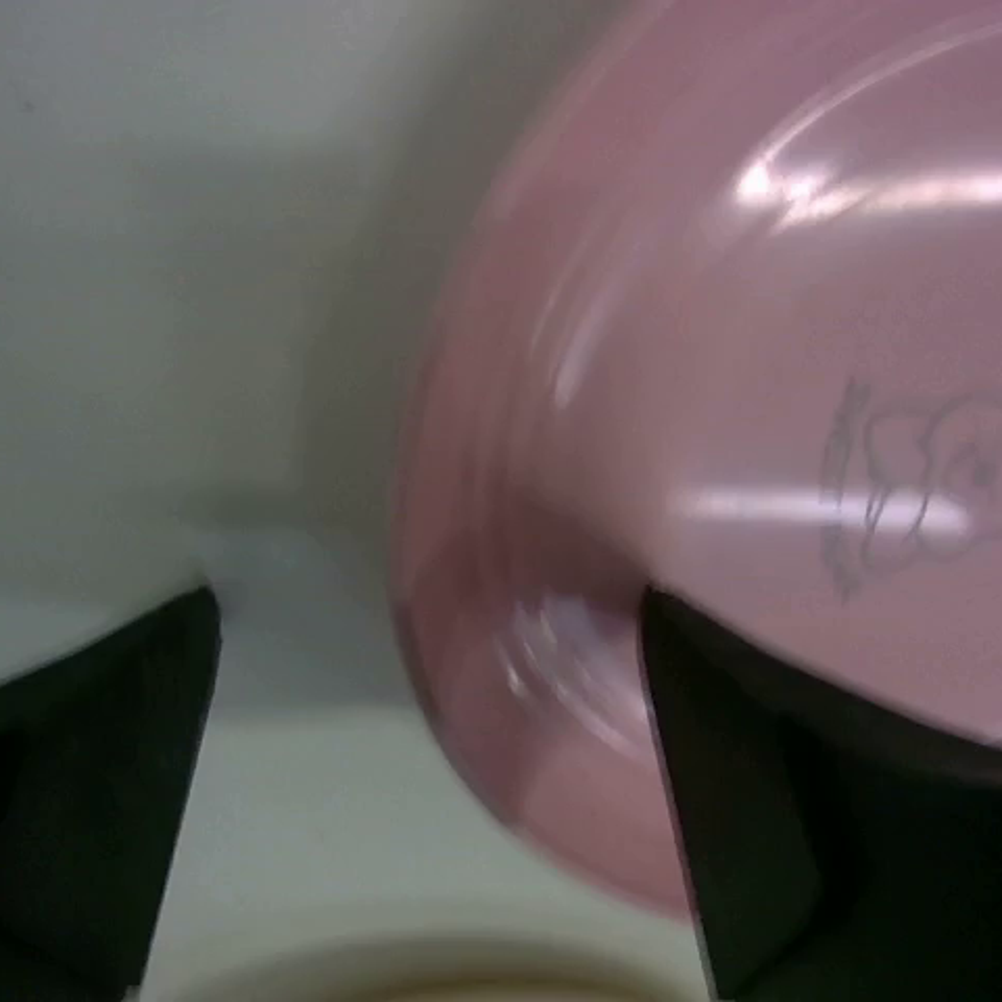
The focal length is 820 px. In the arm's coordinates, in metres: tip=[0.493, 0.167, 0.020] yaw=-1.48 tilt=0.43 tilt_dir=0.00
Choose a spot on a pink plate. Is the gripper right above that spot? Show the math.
Pink plate: at (779, 360)
Where the gripper would land: (428, 603)
Error right in the image ≈ 0.054 m
Error up in the image ≈ 0.046 m
Image right, in the arm's axes = (cos(yaw), sin(yaw)) = (cos(-1.48), sin(-1.48)) = (0.091, -0.996)
Image up, in the arm's axes = (-sin(yaw), cos(yaw)) = (0.996, 0.091)
Move = error right · image right + error up · image up = 0.054 · (0.091, -0.996) + 0.046 · (0.996, 0.091) = (0.051, -0.050) m
New position = tip + move = (0.493, 0.167) + (0.051, -0.050) = (0.544, 0.117) m
Distance to move = √(0.051² + (-0.050)²) = 0.071 m
Lined up (within 0.02 m)? 0.071 ≥ 0.02, so no
